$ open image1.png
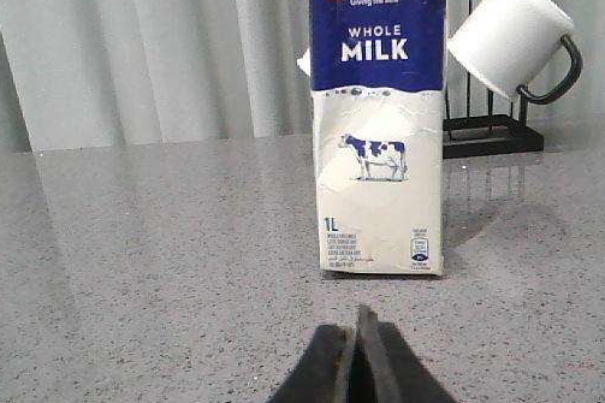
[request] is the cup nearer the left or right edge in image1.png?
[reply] right
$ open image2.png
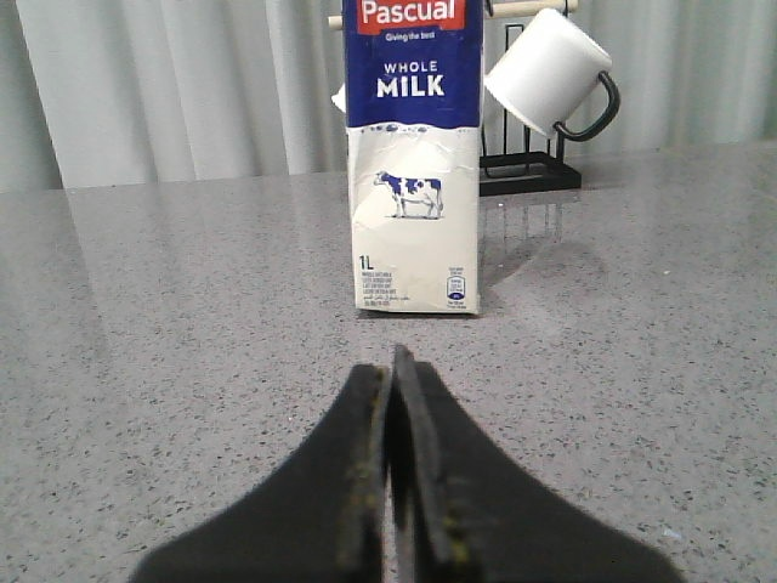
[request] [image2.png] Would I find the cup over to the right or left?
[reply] right
